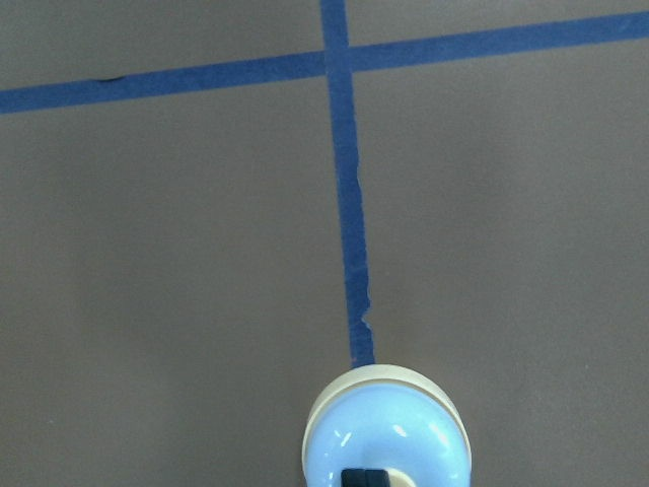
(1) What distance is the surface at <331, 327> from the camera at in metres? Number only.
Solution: 0.195
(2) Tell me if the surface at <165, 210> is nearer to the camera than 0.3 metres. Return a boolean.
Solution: true
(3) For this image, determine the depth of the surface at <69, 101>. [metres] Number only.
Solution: 0.200
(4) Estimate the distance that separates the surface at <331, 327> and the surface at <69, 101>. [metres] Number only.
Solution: 0.148
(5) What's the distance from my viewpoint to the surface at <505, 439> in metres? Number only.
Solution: 0.192
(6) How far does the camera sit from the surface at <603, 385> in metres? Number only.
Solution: 0.187
